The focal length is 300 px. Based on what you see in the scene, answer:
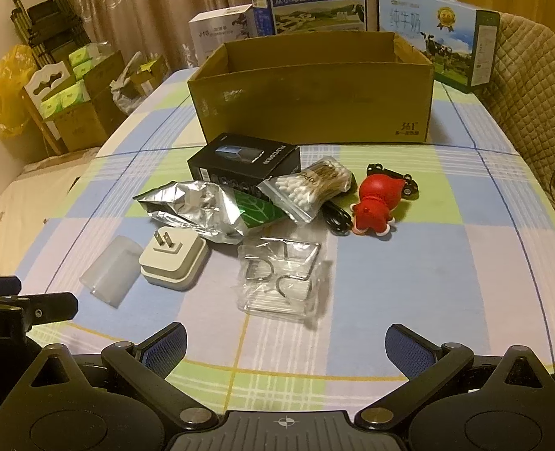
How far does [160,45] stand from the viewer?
1.556m

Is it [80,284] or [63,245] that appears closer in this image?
[80,284]

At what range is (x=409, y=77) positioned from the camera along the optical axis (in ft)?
1.149

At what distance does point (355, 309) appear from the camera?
261 mm

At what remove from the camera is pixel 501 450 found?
34 millimetres

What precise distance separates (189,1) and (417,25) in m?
1.389

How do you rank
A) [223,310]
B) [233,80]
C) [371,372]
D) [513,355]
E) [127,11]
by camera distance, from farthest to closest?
[127,11] → [233,80] → [223,310] → [371,372] → [513,355]

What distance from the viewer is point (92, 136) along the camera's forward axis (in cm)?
119.1

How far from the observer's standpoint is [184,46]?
5.117 feet

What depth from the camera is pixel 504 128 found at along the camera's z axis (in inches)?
27.51

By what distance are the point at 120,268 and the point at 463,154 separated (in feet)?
1.604

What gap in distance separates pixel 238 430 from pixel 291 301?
0.217 metres

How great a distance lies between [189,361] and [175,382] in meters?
0.024

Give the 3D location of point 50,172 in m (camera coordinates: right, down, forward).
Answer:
(-1.098, -0.281, 1.190)

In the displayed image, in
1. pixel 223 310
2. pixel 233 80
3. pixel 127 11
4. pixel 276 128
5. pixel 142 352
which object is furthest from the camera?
pixel 127 11

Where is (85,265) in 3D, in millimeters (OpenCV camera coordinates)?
(-253, 46, 349)

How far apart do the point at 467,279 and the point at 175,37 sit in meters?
1.898

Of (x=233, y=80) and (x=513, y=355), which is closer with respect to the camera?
(x=513, y=355)

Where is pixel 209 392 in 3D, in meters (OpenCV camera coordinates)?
(-0.058, 0.136, 0.226)

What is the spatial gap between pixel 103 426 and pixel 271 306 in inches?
8.92

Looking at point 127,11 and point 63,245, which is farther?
point 127,11

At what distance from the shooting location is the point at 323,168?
324mm

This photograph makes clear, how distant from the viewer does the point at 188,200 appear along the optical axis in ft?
1.137
